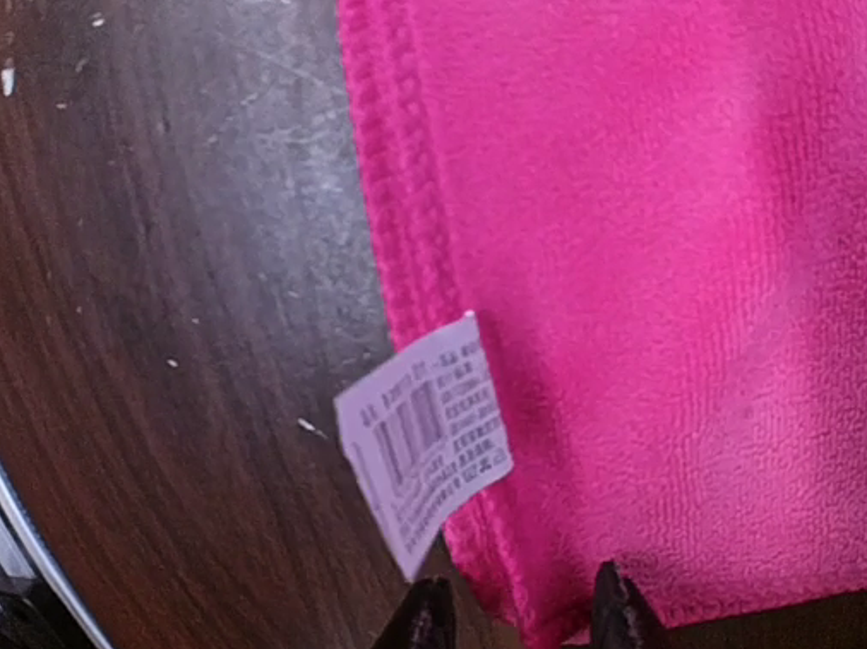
The pink towel @ [718, 139] would fall on which page of a book spread, left or right, if the image is printed as-is?

right

If you kept only the pixel columns with index below width / 2, would the part of the pink towel @ [718, 139] still be visible?

no

